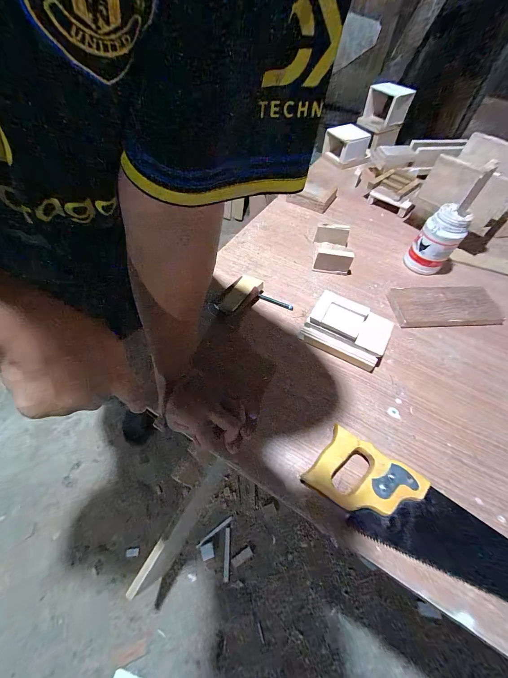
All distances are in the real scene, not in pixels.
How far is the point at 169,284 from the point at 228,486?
95.6cm

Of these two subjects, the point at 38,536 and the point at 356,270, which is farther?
the point at 38,536

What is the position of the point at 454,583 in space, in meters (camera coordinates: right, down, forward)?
(0.237, 0.288, 0.313)

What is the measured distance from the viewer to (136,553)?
896mm

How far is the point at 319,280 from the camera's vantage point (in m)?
0.59

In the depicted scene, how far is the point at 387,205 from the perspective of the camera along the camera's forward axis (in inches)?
28.70

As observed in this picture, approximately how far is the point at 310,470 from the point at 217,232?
32.1cm

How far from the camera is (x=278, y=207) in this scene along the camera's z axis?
29.10 inches

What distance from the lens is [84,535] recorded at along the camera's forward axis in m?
0.92

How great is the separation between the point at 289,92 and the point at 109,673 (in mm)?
1303

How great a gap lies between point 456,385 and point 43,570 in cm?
130.3

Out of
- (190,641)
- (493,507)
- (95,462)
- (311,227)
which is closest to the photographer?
(493,507)

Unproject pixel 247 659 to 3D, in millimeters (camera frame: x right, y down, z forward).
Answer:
(-20, 932, 769)

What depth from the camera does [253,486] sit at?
100.0 cm

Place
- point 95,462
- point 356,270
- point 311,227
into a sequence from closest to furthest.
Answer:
point 356,270
point 311,227
point 95,462

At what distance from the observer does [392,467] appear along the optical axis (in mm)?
366

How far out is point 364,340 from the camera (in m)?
0.45

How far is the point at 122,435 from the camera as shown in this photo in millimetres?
1083

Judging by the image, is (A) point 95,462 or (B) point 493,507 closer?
(B) point 493,507

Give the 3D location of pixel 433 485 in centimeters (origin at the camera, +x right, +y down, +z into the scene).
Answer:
(24.8, 20.2, 36.6)

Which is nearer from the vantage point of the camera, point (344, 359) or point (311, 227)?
point (344, 359)

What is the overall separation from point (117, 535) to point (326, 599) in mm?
728

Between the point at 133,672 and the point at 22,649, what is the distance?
33.9 centimetres
